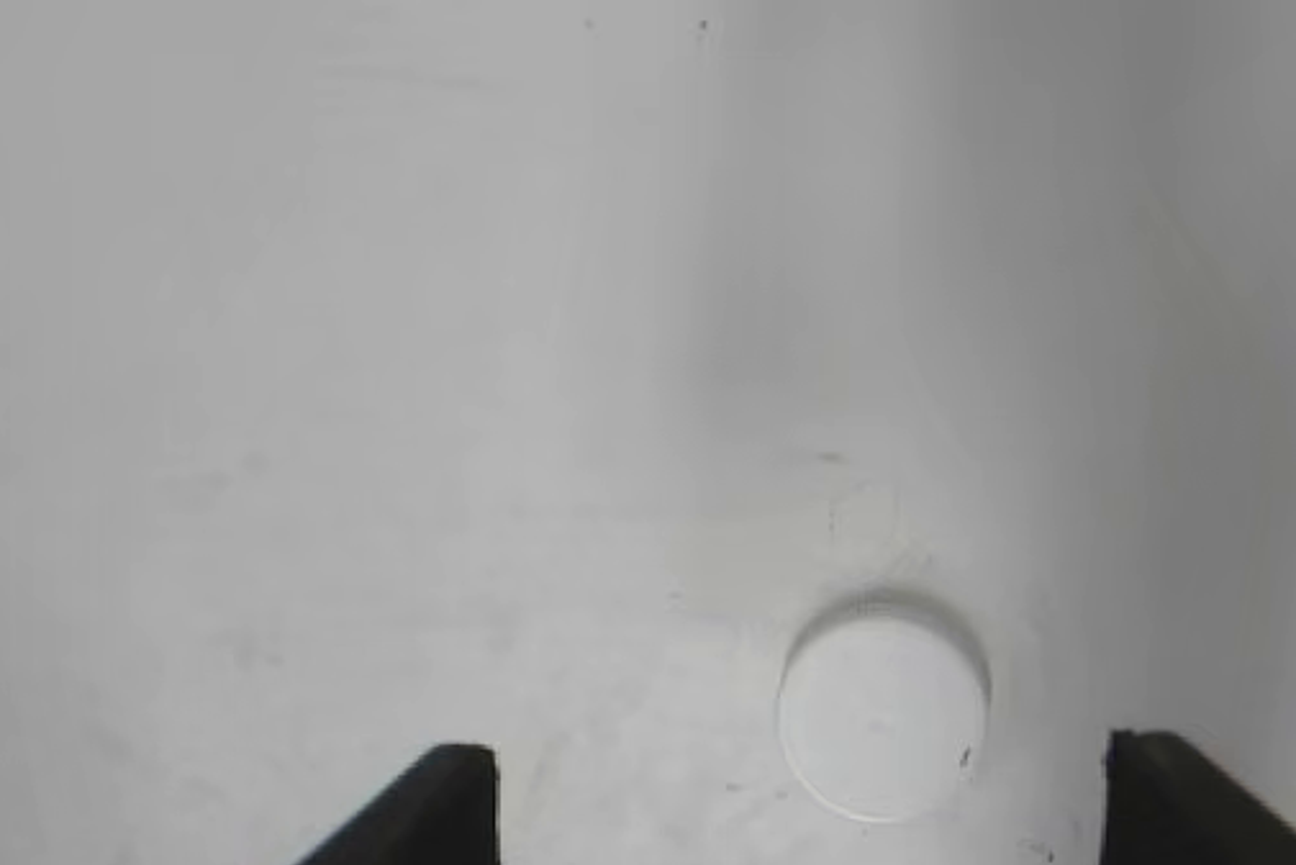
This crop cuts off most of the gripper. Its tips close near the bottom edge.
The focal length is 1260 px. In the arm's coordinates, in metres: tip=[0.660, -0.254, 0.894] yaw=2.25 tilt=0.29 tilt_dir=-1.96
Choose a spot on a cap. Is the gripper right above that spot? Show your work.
Cap: at (884, 712)
Where the gripper would land: (874, 616)
Offset right in the picture ≈ 0.002 m
Offset up in the picture ≈ -0.018 m
Picture right, in the arm's axes = (cos(yaw), sin(yaw)) = (cos(2.25), sin(2.25)) = (-0.628, 0.778)
Picture up, in the arm's axes = (-sin(yaw), cos(yaw)) = (-0.778, -0.628)
Move = offset right · picture right + offset up · picture up = 0.002 · (-0.628, 0.778) + (-0.018) · (-0.778, -0.628) = (0.013, 0.013) m
New position = tip + move = (0.660, -0.254) + (0.013, 0.013) = (0.673, -0.241) m
Length of the move = √(0.013² + 0.013²) = 0.018 m
Lined up (within 0.02 m)? 0.018 < 0.02, so yes
